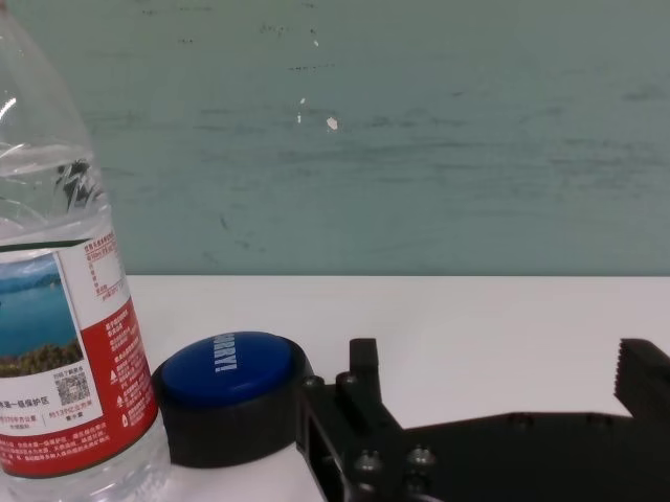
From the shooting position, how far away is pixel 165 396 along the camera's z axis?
297 millimetres

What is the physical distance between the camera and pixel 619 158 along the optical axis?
1.425 ft

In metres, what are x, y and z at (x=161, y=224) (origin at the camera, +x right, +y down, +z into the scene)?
(-0.159, -0.031, 0.554)

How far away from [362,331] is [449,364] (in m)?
0.07

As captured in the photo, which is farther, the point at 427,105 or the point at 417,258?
the point at 417,258

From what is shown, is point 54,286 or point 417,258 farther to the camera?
point 417,258

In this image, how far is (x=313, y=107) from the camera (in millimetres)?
481

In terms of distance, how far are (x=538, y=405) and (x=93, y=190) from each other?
0.23 meters

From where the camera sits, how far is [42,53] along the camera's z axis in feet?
1.73

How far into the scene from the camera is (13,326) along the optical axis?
21.7cm

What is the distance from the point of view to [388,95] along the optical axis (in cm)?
46.2

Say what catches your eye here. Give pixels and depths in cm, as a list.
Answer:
- button [225,366]: 30.3 cm
- bottle [63,315]: 22.3 cm

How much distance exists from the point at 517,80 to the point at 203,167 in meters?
0.26

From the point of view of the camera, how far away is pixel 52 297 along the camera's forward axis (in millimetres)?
220

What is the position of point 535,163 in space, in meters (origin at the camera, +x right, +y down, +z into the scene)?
(0.135, -0.068, 0.451)

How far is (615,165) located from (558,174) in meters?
0.04

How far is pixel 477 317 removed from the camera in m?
0.42

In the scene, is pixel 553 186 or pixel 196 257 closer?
pixel 553 186
